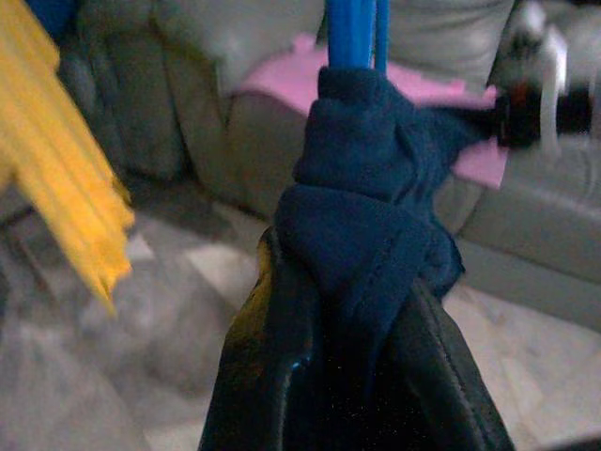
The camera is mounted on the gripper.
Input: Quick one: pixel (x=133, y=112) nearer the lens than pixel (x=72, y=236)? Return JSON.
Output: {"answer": false}
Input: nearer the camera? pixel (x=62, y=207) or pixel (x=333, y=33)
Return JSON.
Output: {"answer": "pixel (x=333, y=33)"}
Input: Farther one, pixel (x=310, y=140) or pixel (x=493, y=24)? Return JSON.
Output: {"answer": "pixel (x=493, y=24)"}
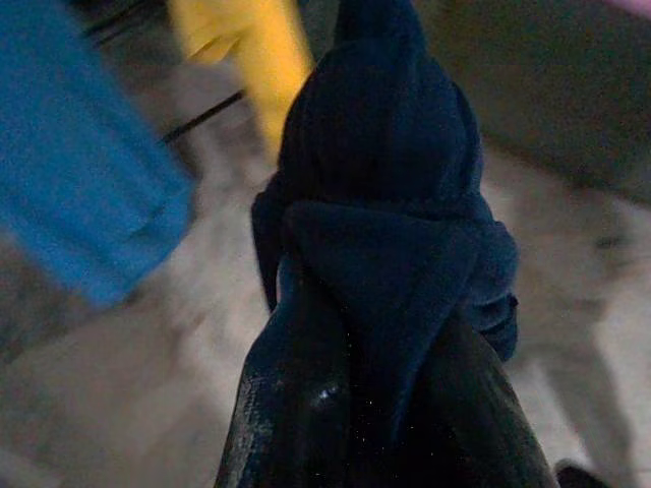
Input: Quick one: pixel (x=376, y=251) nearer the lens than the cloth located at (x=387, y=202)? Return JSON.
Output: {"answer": true}
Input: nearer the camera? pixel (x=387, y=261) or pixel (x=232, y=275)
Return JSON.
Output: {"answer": "pixel (x=387, y=261)"}
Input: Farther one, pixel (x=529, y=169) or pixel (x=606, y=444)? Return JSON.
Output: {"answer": "pixel (x=529, y=169)"}
